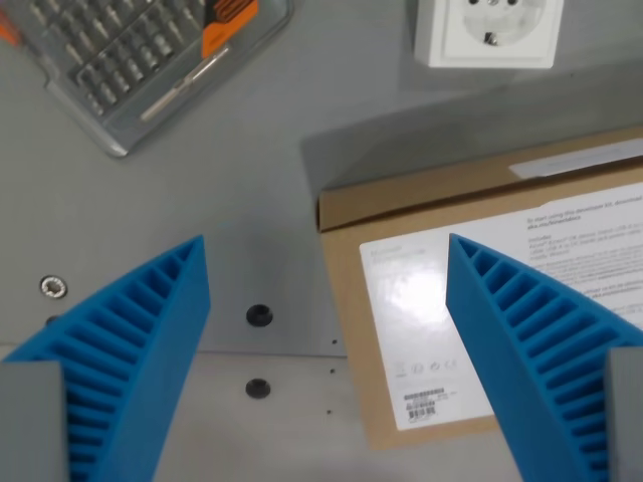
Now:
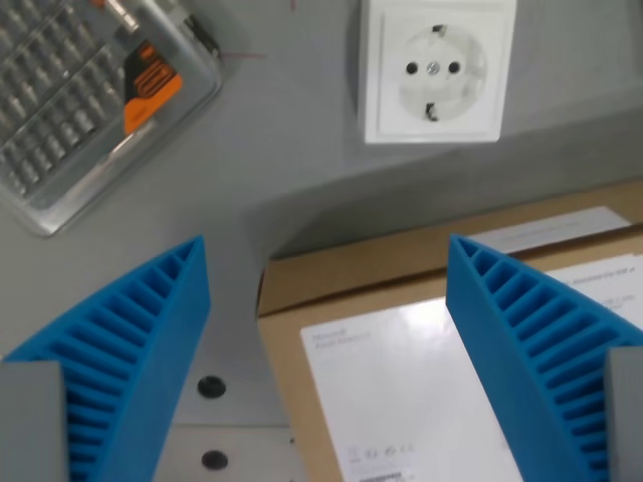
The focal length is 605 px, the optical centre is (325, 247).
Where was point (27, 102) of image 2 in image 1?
[110, 26]
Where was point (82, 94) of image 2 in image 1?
[162, 20]
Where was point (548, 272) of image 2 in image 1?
[592, 193]
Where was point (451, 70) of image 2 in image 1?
[509, 2]
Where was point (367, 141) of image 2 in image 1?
[430, 65]
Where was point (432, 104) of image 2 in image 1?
[491, 33]
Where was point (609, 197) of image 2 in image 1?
out of view
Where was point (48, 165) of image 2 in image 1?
[126, 87]
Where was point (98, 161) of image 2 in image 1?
[174, 84]
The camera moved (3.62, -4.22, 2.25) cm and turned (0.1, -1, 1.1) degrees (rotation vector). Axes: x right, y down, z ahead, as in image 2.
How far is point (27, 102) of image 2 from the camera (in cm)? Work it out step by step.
Same point in image 1: (110, 26)
Lens distortion: small
Corrected for the turn = (110, 26) rotated by (-0.1, 1, -1.1) degrees = (118, 33)
Disparity in x = 118 − 27 = 91 px
Pixels from centre = 118 − 325 = -207 px
Depth = (focal length × move right − pixels from centre × move ahead) ÷ disparity = (605 × 3.62 − (-207) × 2.25) ÷ 91 = (2190.1 − (-465.75)) ÷ 91 = 2655.85 ÷ 91 = 29.2 cm
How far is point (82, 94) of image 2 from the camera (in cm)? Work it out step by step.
Same point in image 1: (162, 20)
Lens distortion: small
Corrected for the turn = (162, 20) rotated by (-0.1, 1, -1.1) degrees = (169, 25)
Disparity in x = 169 − 82 = 87 px
Pixels from centre = 169 − 325 = -156 px
Depth = (focal length × move right − pixels from centre × move ahead) ÷ disparity = (605 × 3.62 − (-156) × 2.25) ÷ 87 = (2190.1 − (-351)) ÷ 87 = 2541.1 ÷ 87 = 29.2 cm
